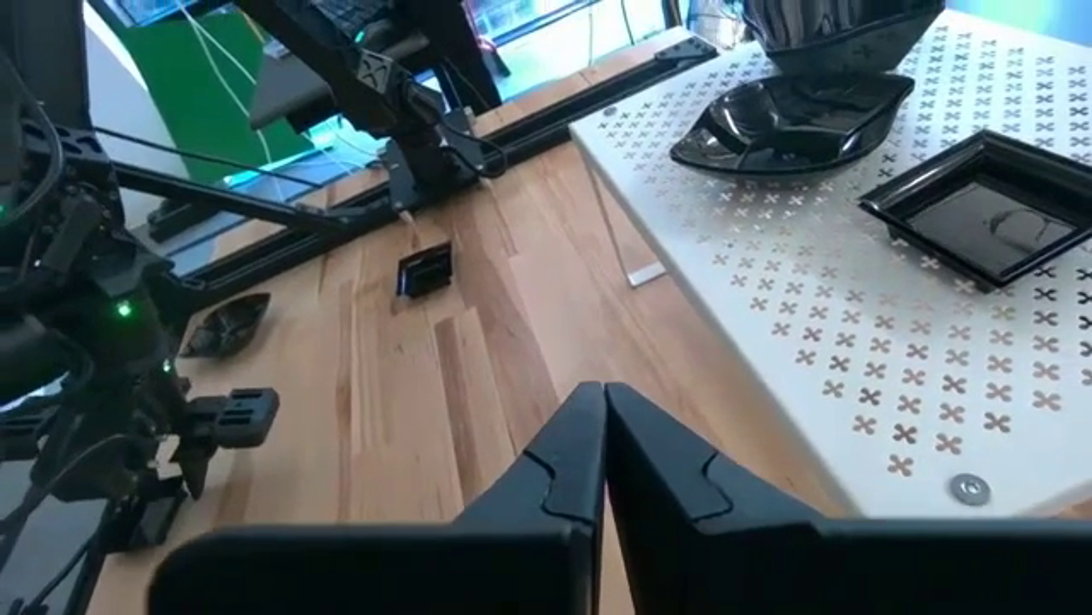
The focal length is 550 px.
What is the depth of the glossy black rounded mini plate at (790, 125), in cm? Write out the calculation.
Real size ≈ 8.9 cm
Edge pixels: (691, 128), (890, 123)
Size in the image = √((890 − 691)² + (128 − 123)²) = 199 px
Distance = focal length × real size / size in the image = 550 × 8.9 / 199 = 24.6 cm
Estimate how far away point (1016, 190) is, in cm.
21.4
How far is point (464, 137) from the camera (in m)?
0.706
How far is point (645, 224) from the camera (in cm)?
28.4
